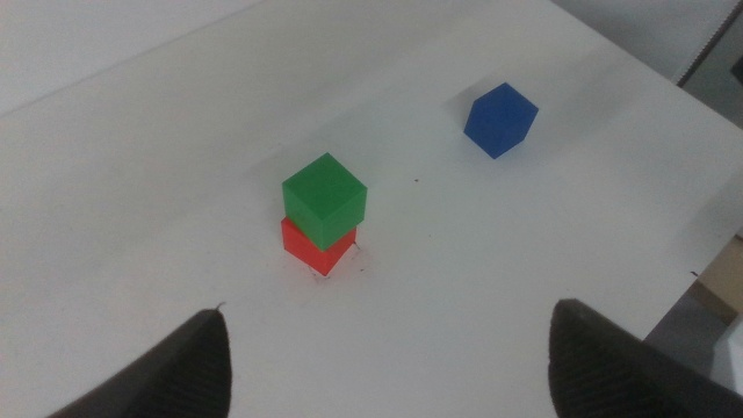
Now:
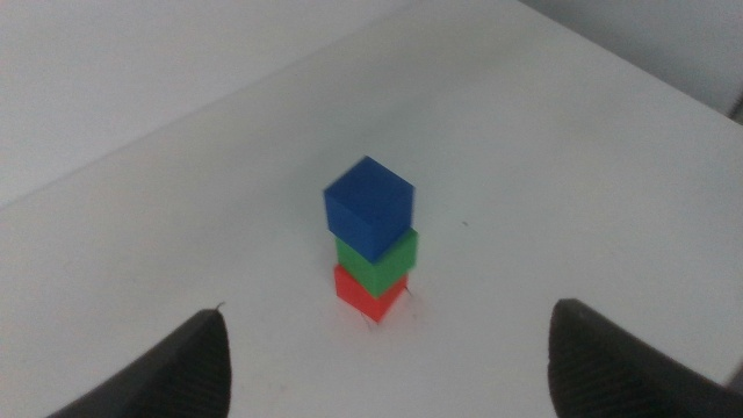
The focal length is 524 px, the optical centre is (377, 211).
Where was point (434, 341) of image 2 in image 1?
[380, 295]
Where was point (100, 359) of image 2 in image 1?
[35, 308]
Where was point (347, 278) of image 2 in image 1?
[295, 231]
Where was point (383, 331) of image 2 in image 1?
[330, 284]
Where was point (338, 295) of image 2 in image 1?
[285, 248]
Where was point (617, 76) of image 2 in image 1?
[571, 37]
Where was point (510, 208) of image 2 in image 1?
[460, 165]
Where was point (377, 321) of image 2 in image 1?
[324, 273]
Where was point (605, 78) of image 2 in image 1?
[559, 38]
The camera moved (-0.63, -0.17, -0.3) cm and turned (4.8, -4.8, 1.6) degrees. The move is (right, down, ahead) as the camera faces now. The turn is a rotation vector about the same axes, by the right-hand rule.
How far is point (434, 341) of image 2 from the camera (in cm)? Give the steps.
In image 1: (380, 295)
Lens distortion: small
Without the rotation = (380, 295) rotated by (-4.8, 4.8, -1.6) degrees = (428, 340)
Shift in x = 428 − 434 = -6 px, too small to triangulate
Estimated depth ≈ 47.6 cm
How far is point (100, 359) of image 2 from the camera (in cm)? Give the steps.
In image 1: (35, 308)
Lens distortion: small
Without the rotation = (35, 308) rotated by (-4.8, 4.8, -1.6) degrees = (92, 357)
Shift in x = 92 − 100 = -8 px, too small to triangulate
Estimated depth ≈ 47.7 cm
